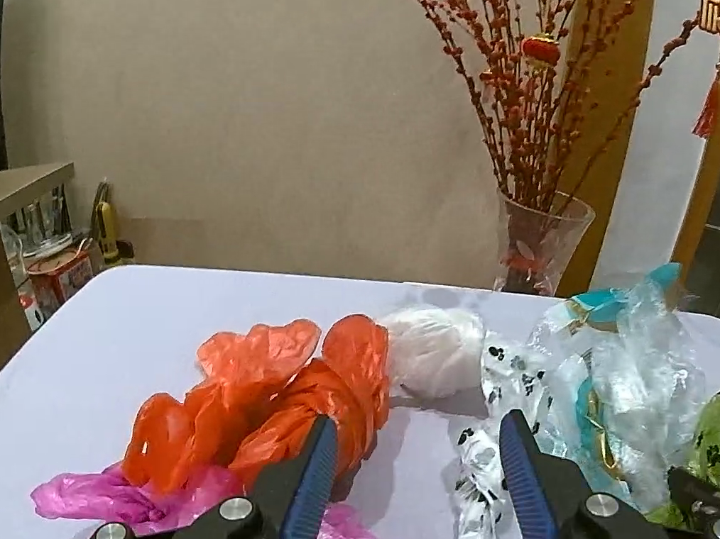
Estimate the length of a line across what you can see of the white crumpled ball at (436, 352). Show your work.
Actual size ≈ 5.9 cm
Opposite edges: (427, 305), (445, 398)
Size in pixels = √((445 − 427)² + (398 − 305)²) = 95 px
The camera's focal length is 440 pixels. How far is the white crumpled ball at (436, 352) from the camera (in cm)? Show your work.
Distance = focal length × actual size ÷ size in pixels = 440 × 5.9 ÷ 95 = 27.3 cm
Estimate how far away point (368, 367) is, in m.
0.24
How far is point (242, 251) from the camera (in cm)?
94.5
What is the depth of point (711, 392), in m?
0.31
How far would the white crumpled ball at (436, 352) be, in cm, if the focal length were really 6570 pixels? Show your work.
Distance = focal length × actual size ÷ size in pixels = 6570 × 5.9 ÷ 95 = 408.0 cm
